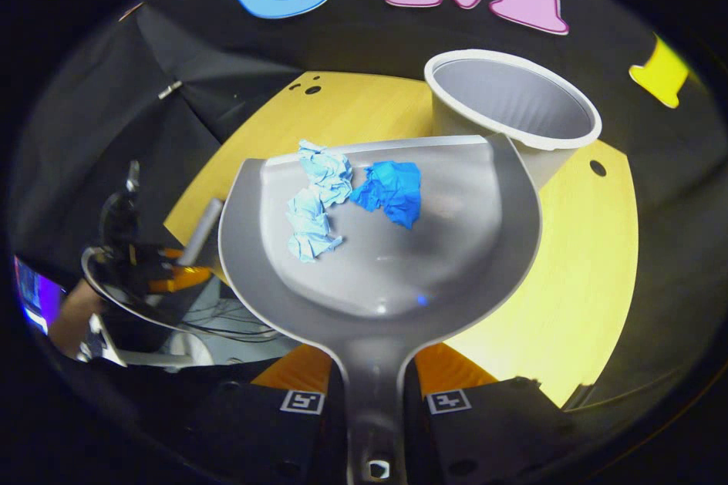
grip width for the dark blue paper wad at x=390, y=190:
4.3 cm.
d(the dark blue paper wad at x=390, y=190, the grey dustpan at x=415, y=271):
6.1 cm.
